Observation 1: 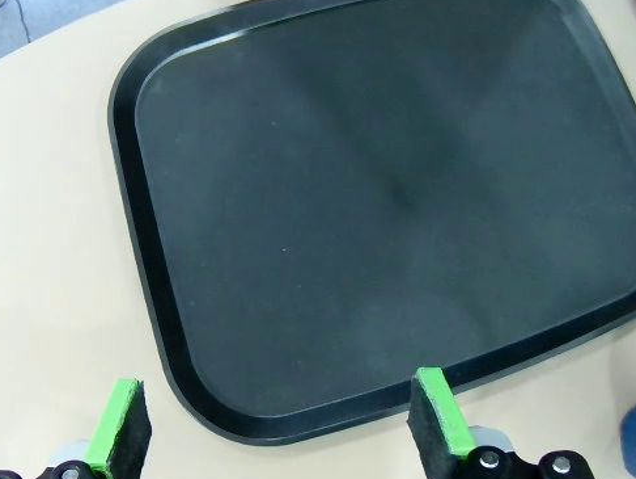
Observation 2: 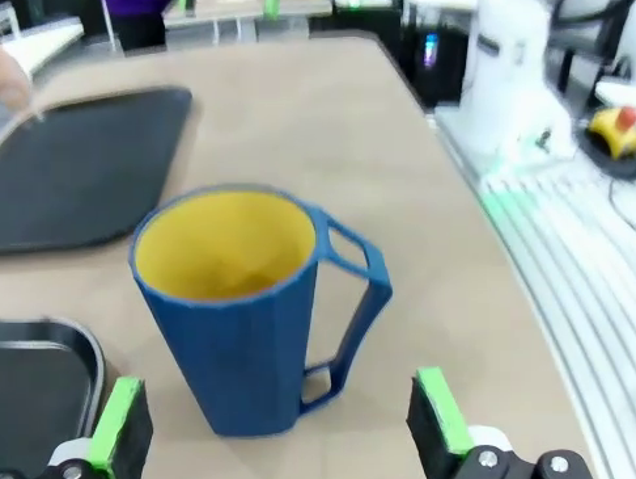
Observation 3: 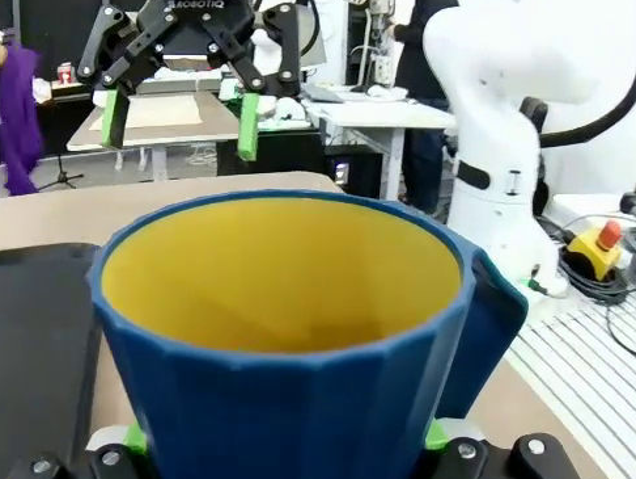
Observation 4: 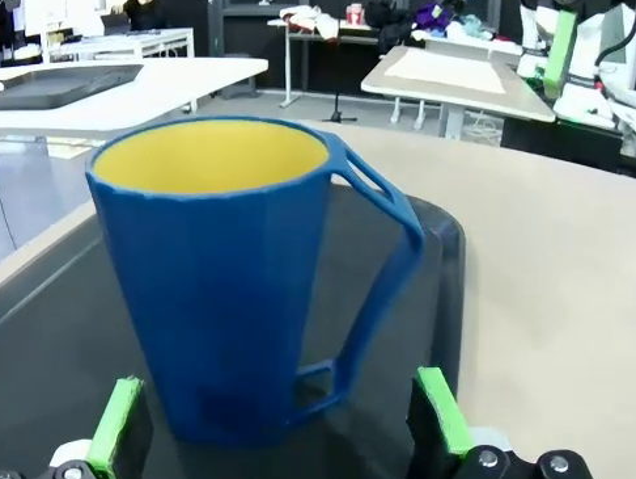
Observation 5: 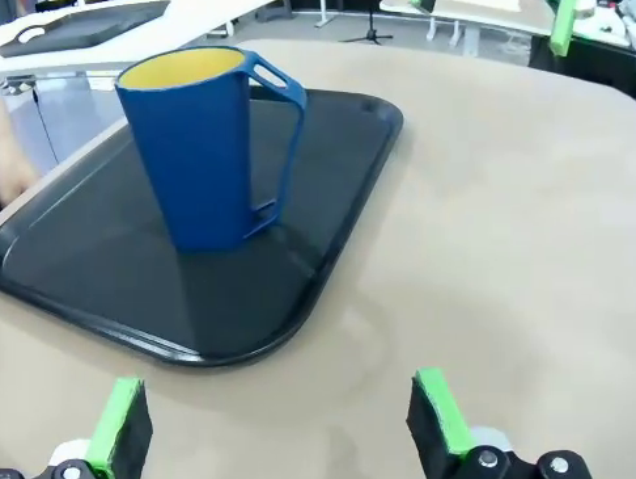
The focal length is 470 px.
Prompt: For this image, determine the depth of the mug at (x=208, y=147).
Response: Around 10.0 in.

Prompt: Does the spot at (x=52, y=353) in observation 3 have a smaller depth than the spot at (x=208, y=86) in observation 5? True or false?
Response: False.

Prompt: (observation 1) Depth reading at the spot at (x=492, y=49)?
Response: Around 11.4 in.

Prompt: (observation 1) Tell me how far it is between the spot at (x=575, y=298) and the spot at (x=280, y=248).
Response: Around 7.3 in.

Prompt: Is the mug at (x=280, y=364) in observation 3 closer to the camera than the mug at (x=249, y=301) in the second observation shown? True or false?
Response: True.

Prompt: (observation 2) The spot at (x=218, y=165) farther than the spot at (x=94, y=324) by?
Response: Around 6.4 in.

